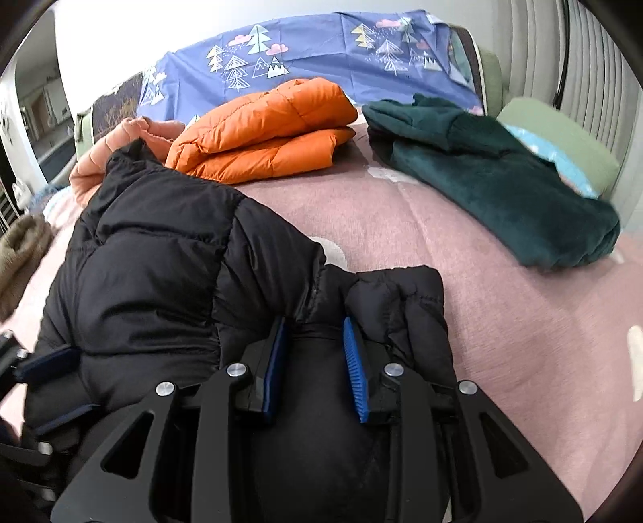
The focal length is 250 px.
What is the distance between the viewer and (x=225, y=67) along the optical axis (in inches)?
27.66

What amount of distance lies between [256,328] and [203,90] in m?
1.059

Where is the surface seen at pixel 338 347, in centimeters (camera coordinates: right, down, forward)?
(0.9, 3.7, 10.5)

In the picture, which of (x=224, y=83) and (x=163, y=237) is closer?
(x=163, y=237)

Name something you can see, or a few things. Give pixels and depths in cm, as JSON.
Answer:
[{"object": "pink dotted bedspread", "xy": [502, 322], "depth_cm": 10.9}, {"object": "blue tree-print sheet", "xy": [321, 53], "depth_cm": 66.7}]

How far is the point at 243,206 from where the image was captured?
0.422 ft

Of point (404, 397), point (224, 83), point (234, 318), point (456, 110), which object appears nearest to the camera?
point (404, 397)

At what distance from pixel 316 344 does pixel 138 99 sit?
132.7cm

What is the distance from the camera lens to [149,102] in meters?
0.735

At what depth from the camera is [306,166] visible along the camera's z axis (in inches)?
9.57

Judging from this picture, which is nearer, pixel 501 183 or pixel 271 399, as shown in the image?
pixel 271 399

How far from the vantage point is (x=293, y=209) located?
0.204 meters

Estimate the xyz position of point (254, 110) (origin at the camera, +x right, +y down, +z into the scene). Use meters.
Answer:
(-0.067, -0.158, 0.216)

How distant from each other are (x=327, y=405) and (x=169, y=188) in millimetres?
136

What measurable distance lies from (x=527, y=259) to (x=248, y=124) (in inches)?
10.89

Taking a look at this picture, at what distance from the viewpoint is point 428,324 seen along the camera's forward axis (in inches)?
3.95

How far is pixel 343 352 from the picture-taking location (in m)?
0.101

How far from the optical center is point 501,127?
0.194 meters
